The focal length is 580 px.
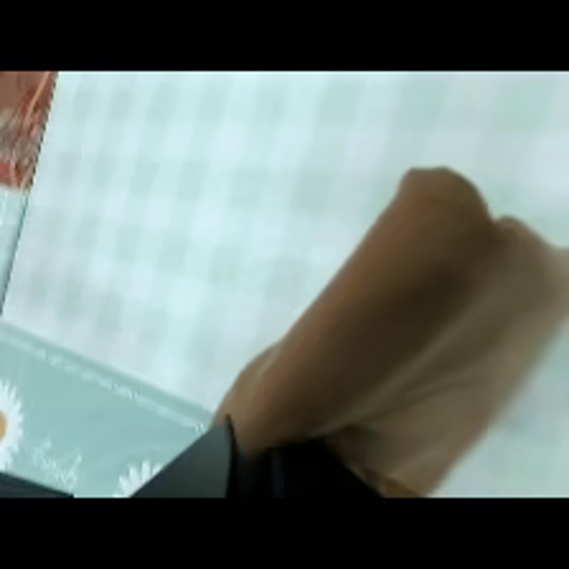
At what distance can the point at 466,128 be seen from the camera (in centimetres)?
43.7

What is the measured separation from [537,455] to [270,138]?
0.354m

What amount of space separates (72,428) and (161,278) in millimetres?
222

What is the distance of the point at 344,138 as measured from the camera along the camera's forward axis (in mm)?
502

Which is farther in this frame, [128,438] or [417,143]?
[128,438]

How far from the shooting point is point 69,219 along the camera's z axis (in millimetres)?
745

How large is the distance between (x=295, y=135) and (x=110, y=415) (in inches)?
14.30

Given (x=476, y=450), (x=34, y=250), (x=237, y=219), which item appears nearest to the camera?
(x=476, y=450)

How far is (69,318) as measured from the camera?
0.721 m

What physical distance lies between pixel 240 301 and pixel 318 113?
18.6 cm

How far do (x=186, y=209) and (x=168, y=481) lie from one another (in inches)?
19.77

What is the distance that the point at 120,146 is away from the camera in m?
0.697

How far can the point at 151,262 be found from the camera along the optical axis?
0.638 meters

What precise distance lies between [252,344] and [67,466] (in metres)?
0.307

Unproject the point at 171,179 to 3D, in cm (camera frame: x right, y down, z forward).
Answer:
(-8.3, -15.0, 63.5)

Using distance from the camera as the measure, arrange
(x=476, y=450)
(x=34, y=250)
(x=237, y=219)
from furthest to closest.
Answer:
(x=34, y=250) > (x=237, y=219) > (x=476, y=450)

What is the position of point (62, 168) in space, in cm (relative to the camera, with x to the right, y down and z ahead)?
(-24.4, -19.4, 76.8)

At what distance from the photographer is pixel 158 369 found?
0.617m

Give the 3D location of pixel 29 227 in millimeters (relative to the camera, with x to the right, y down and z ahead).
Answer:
(-299, -122, 801)

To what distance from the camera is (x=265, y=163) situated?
21.83 inches

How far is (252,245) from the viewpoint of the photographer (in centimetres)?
55.4

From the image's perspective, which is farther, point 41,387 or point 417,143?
point 41,387

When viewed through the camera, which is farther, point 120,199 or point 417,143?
point 120,199
